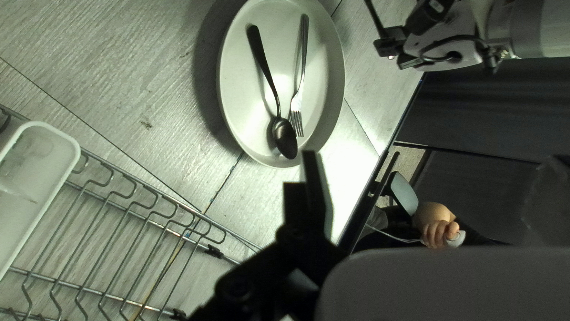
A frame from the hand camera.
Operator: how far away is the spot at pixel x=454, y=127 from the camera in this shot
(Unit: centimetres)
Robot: 152.6
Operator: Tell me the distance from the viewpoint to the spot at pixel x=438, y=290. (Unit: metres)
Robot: 0.072
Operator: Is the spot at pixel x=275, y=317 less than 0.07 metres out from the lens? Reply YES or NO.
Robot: NO
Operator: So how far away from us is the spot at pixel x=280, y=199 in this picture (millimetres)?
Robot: 594
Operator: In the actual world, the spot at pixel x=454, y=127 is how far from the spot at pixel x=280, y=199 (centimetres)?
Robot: 117.8
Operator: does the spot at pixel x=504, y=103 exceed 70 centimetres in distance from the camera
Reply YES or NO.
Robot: YES
